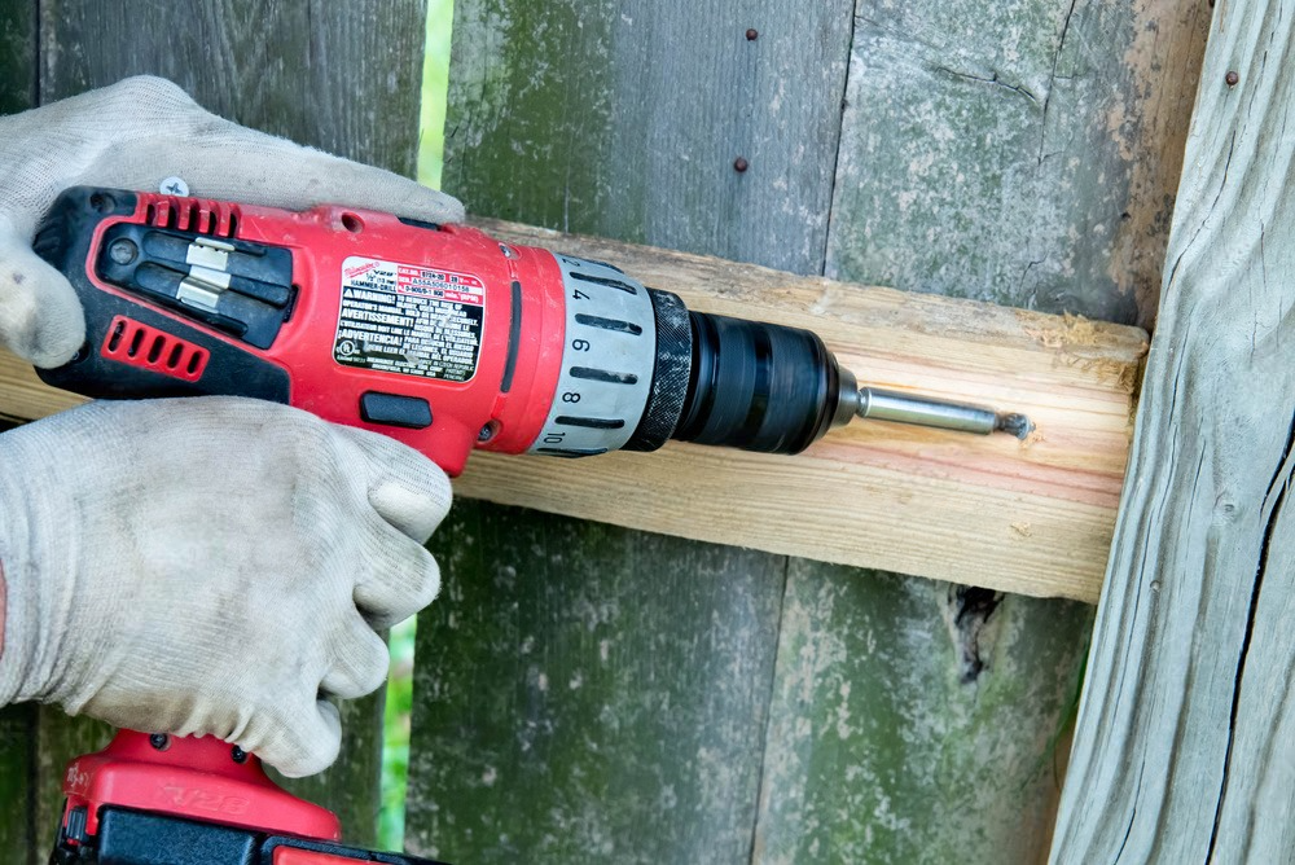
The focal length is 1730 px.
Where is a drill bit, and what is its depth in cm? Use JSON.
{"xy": [936, 413], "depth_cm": 52.8}
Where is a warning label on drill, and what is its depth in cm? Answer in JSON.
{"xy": [409, 319], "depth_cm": 48.2}
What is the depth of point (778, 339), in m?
0.517
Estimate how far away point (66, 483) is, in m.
0.451
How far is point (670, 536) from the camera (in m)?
0.571
